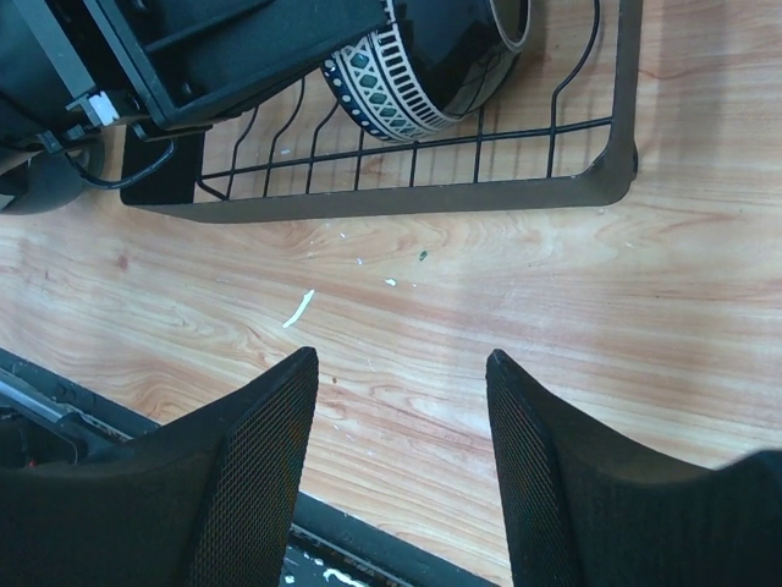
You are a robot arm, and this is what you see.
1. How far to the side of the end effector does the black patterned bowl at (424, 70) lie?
right by 7 millimetres
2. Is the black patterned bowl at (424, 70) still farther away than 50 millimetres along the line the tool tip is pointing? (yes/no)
yes
